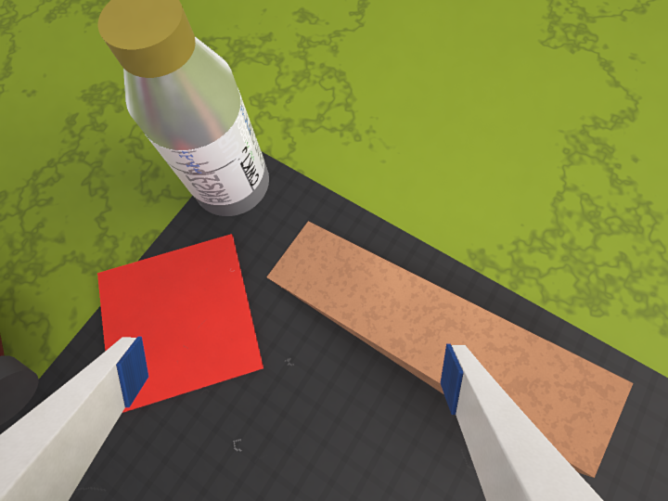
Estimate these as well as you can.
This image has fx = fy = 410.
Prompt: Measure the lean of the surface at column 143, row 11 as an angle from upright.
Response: roughly 90°

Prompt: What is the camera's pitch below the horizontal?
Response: roughly 70°

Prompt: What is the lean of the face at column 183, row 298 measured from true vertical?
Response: roughly 90°

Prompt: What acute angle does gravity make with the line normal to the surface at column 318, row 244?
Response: roughly 13°

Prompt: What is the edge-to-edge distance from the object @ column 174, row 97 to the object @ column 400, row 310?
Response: roughly 0.032 m

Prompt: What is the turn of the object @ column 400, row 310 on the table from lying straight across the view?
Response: roughly 34°

